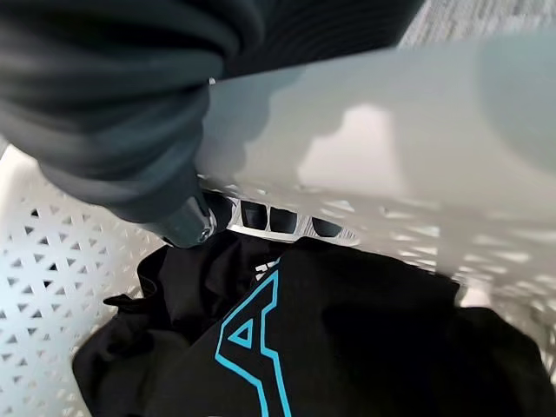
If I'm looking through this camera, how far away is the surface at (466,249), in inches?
Roughly 2.7 in from the viewpoint.
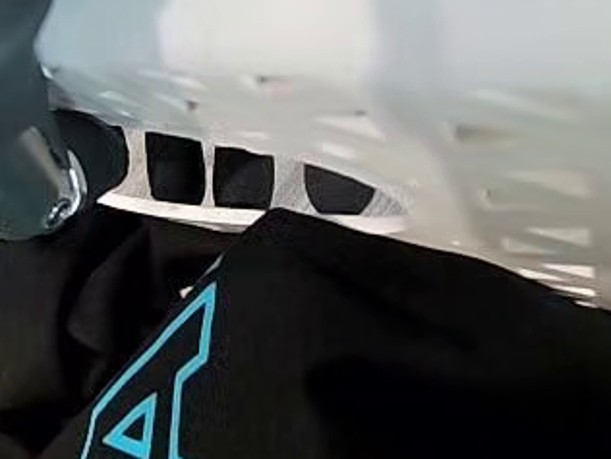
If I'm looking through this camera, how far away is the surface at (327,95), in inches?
Roughly 2.8 in from the viewpoint.
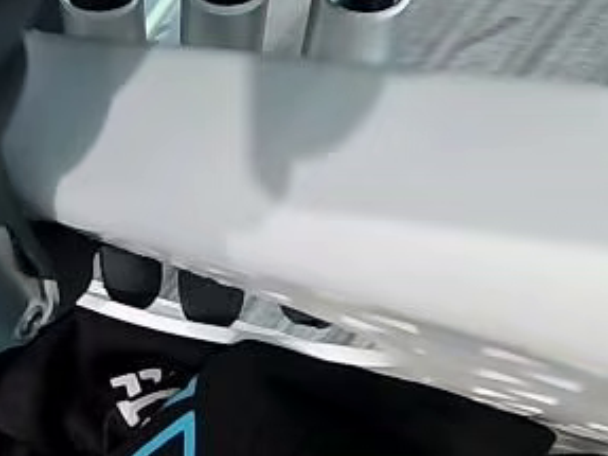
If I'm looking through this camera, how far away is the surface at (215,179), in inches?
Roughly 2.9 in from the viewpoint.
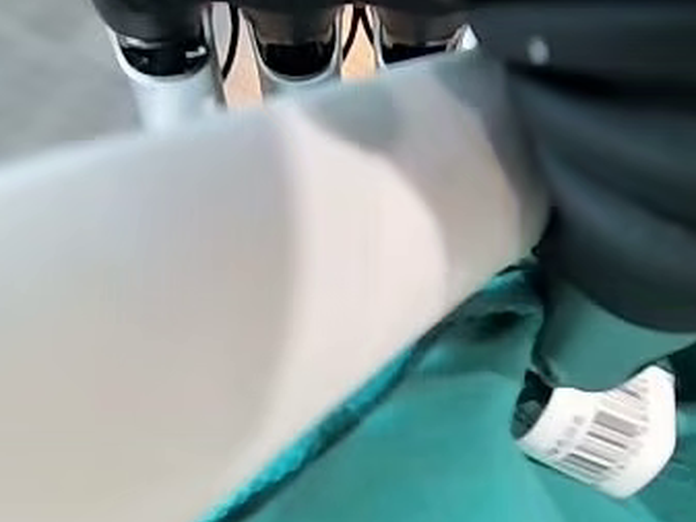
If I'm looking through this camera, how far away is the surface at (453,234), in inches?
Roughly 3.1 in from the viewpoint.
